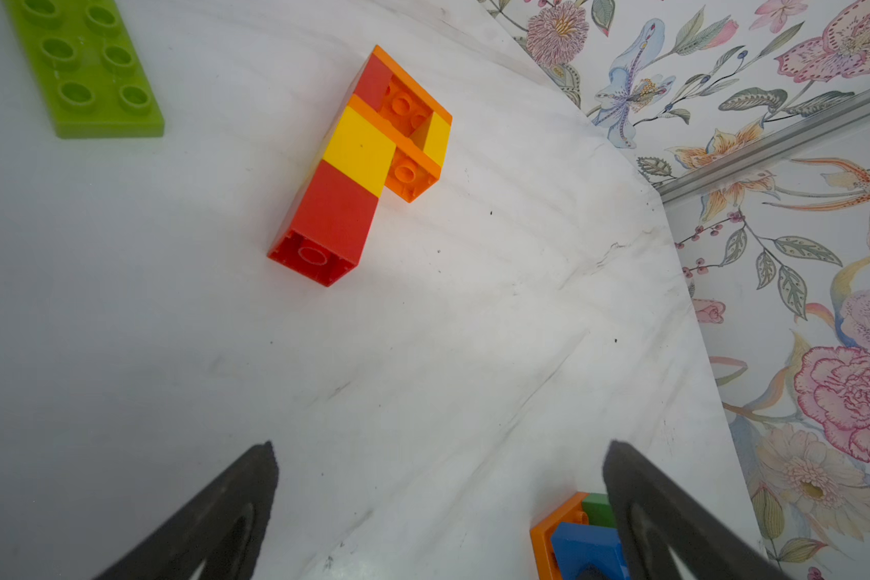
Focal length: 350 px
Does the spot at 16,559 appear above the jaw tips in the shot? No.
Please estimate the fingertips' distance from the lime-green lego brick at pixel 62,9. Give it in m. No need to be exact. Looks like 0.20 m.
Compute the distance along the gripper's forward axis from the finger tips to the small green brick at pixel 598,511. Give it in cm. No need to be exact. 7 cm or so.
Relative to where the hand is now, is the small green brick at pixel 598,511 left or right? Going by the photo, right.
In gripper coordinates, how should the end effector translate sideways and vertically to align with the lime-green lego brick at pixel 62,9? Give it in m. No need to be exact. Shift 0.14 m left and 0.11 m up.
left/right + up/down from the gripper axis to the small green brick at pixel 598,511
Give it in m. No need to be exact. The gripper should go 0.10 m right and 0.14 m down.
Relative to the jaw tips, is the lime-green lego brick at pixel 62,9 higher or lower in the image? In the image, the lime-green lego brick at pixel 62,9 appears higher than the jaw tips.
